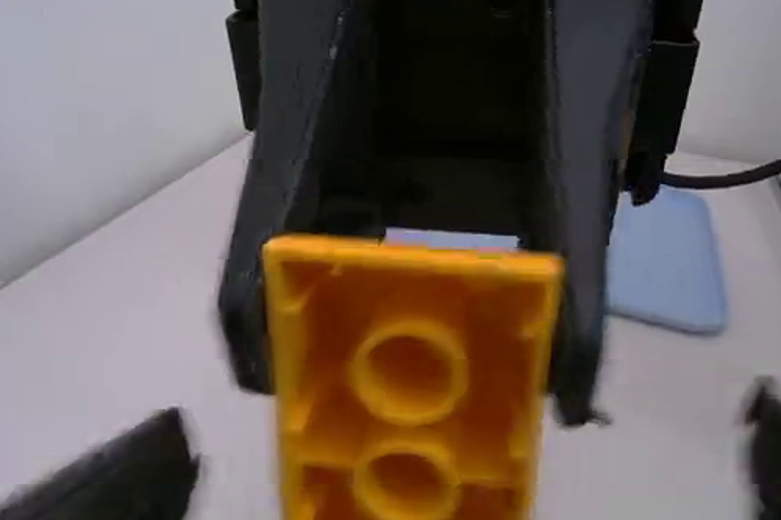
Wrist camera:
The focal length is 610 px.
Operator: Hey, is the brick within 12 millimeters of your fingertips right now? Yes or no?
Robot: No
